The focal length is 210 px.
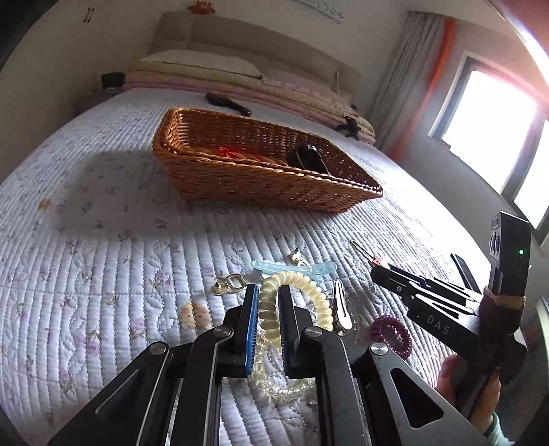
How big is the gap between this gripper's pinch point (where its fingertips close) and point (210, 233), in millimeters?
85

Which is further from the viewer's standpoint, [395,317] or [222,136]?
[222,136]

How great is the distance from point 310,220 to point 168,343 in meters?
0.203

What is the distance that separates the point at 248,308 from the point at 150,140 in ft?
1.092

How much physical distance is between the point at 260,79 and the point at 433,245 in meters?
1.166

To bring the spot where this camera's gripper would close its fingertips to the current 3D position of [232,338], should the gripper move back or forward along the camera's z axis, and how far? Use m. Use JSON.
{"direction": "back", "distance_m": 0.058}

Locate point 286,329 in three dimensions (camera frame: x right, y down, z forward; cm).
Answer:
(0.6, 3.8, 7.9)

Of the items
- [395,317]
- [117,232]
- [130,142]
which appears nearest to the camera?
[117,232]

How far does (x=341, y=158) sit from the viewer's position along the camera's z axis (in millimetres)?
330

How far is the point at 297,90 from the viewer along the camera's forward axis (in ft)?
3.501

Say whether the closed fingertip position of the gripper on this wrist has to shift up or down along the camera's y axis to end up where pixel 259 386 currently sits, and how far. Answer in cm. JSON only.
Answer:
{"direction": "down", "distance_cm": 5.8}

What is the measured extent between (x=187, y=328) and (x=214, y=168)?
0.388 ft

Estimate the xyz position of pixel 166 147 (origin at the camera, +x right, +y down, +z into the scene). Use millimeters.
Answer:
(-87, -74, 151)

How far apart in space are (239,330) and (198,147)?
28.4 centimetres

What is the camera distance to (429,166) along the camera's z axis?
4.902 feet

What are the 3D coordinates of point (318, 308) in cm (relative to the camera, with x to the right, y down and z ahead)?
(3.0, 4.6, 12.7)

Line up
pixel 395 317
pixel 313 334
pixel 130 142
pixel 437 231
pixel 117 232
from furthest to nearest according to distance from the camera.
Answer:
pixel 437 231 > pixel 130 142 > pixel 395 317 > pixel 117 232 > pixel 313 334

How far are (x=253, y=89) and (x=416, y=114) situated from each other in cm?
164.9

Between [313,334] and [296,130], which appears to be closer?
[313,334]

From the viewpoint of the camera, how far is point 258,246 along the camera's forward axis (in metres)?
0.194

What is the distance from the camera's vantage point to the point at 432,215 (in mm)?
585

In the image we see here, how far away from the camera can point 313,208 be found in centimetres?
27.4

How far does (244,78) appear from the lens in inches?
36.51

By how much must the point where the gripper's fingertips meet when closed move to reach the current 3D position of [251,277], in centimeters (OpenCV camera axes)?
(-1.4, -0.1, 3.6)

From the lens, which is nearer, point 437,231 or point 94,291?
point 94,291

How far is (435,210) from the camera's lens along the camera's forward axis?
0.701 m

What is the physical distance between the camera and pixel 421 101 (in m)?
1.352
